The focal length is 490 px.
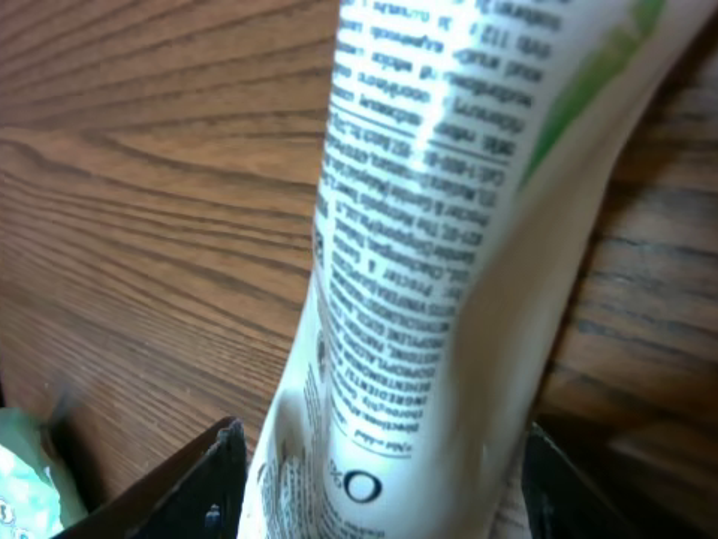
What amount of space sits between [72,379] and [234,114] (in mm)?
156

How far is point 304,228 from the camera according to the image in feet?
0.410

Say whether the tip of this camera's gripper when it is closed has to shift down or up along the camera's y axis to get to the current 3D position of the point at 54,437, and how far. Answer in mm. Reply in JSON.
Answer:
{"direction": "down", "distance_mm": 48}

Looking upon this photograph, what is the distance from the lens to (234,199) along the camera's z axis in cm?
13.9

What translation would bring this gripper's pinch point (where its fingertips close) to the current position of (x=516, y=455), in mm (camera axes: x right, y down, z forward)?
(28, 4, 4)

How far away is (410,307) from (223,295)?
0.099 metres

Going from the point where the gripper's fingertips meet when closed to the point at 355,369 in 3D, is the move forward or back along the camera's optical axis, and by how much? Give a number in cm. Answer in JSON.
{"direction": "back", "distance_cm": 2.7}

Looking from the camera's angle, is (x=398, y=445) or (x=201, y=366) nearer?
(x=398, y=445)

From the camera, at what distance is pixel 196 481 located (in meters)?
0.073

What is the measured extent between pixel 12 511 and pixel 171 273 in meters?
0.139

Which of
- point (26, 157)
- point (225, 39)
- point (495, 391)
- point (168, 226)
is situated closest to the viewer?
point (495, 391)

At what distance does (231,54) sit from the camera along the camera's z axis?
0.130m

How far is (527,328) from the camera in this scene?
8.5 centimetres

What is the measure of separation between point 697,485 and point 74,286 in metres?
0.217

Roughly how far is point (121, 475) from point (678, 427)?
207 mm

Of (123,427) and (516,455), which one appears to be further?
(123,427)

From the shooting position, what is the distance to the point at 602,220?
0.272 feet

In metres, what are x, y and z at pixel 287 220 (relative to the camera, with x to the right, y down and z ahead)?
(-0.018, -0.013, 0.128)

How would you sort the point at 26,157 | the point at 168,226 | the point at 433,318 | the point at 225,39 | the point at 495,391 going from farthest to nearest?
the point at 26,157
the point at 168,226
the point at 225,39
the point at 495,391
the point at 433,318

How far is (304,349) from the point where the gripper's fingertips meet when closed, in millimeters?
37

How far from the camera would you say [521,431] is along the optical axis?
0.096 m

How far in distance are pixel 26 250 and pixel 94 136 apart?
3.33 inches

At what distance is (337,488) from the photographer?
0.078 metres

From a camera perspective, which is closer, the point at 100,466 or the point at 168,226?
the point at 168,226

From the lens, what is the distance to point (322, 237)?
67mm

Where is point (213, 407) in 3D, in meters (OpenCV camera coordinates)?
(-0.047, 0.045, 0.161)

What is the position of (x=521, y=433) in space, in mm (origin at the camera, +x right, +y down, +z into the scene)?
(33, 33, 96)
